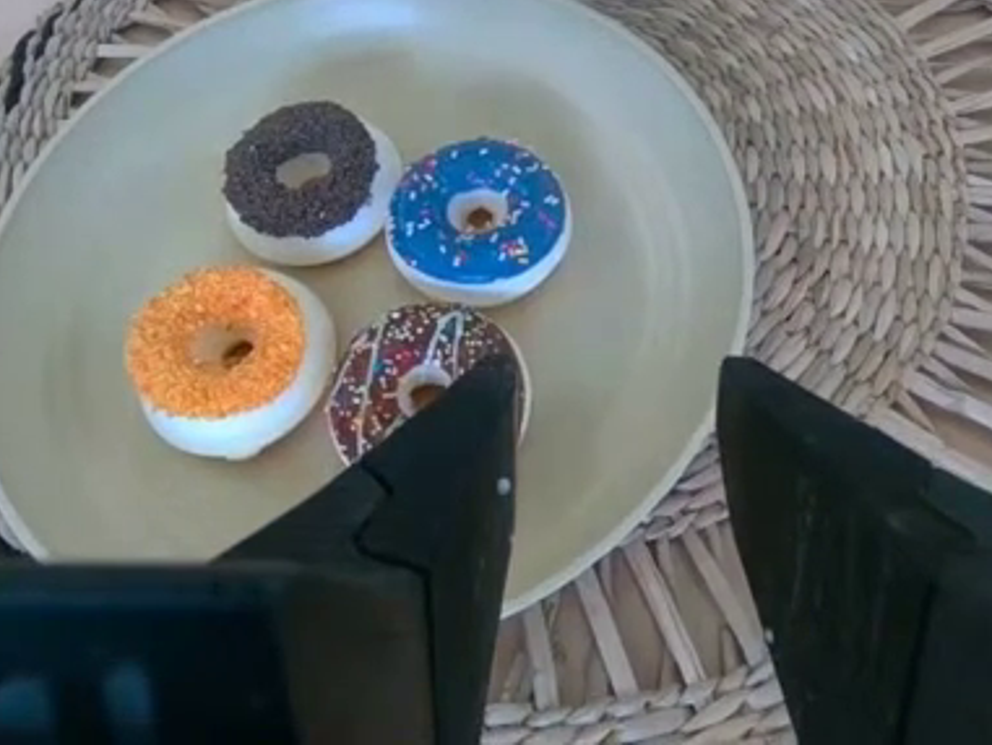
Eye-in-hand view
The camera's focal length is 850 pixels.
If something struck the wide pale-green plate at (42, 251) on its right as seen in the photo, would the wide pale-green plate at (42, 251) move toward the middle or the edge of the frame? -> The edge.
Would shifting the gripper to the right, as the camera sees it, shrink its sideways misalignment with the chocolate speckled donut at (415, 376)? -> No.
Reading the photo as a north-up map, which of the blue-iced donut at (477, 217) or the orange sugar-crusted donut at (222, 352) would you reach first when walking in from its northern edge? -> The blue-iced donut.
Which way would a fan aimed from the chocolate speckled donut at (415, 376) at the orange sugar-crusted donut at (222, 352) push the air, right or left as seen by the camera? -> Left.
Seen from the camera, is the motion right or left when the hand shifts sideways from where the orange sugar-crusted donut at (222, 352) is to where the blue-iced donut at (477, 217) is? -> Right.
